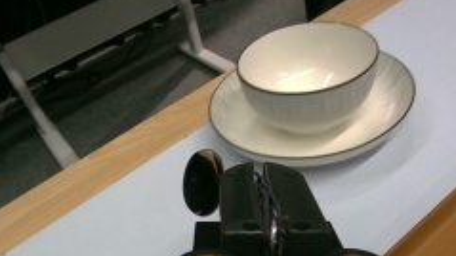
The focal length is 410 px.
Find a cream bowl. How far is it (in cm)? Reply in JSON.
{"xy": [308, 65], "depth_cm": 38.6}
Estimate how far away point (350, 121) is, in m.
0.361
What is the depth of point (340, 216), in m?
0.304
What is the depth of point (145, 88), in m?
1.764
